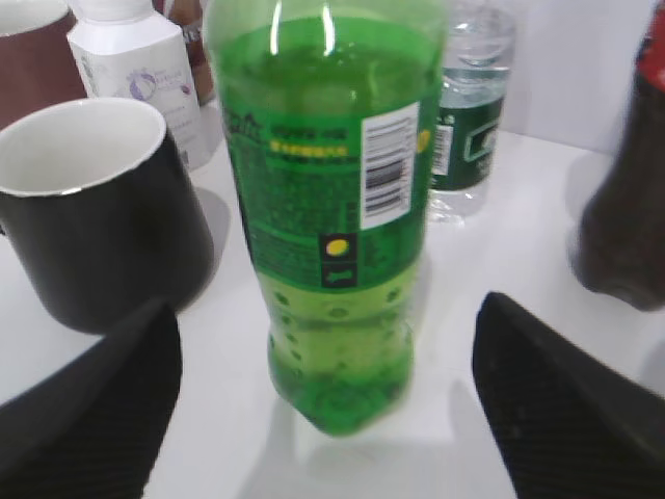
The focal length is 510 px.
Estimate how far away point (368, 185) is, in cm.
12.5
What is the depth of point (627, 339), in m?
0.232
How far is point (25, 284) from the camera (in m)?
0.276
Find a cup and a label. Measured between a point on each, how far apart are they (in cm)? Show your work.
Cup: pixel (102, 220), depth ≈ 21.0 cm
Label: pixel (334, 187), depth ≈ 12.3 cm
Gap across the image ≈ 9.5 cm
Depth gap = 21.0 - 12.3 = 8.7 cm
Total distance = √(gap across the image² + depth gap²) = √(9.5² + 8.7²) = 12.9 cm
